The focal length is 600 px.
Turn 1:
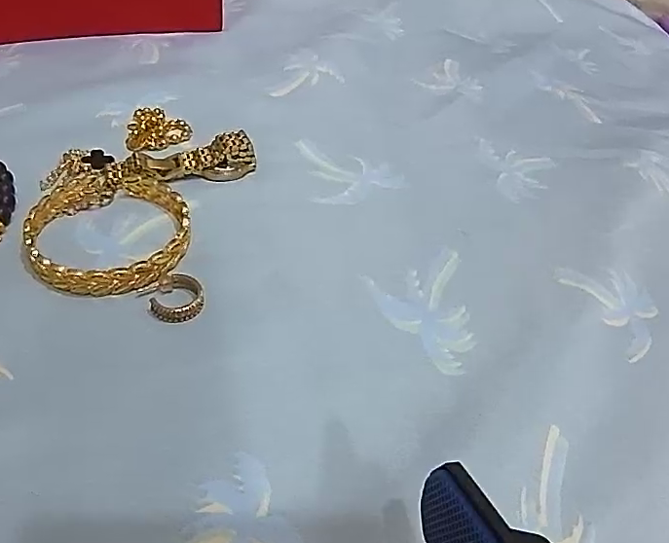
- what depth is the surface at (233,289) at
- 19.2 cm
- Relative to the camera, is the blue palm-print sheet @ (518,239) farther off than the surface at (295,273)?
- yes
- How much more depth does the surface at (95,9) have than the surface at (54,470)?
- 18.2 cm
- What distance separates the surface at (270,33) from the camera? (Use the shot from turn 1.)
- 34.6 cm
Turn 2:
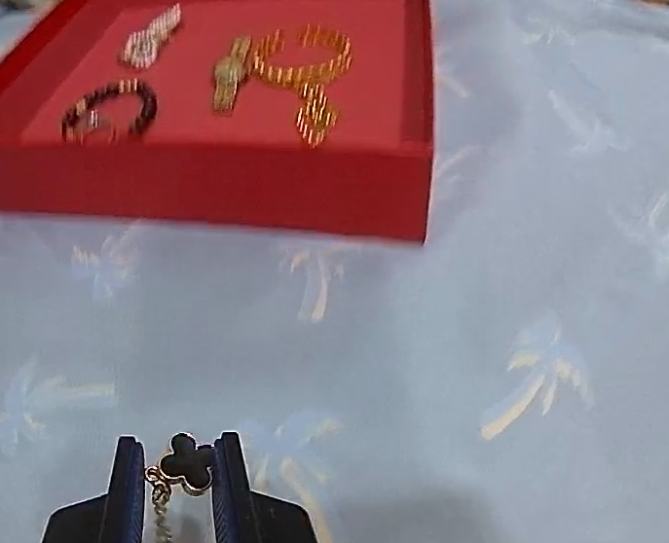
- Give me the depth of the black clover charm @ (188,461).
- 12.5 cm
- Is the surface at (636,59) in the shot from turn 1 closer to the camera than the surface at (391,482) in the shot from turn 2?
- no
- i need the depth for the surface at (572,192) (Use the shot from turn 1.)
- 26.6 cm
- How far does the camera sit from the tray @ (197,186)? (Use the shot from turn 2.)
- 24.1 cm
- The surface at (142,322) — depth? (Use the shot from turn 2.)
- 21.9 cm
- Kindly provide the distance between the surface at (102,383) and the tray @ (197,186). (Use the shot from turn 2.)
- 9.0 cm
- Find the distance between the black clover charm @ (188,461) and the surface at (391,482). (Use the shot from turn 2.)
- 7.2 cm
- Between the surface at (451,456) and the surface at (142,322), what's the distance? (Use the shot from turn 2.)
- 12.3 cm
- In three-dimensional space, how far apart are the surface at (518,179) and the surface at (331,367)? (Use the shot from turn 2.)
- 13.8 cm
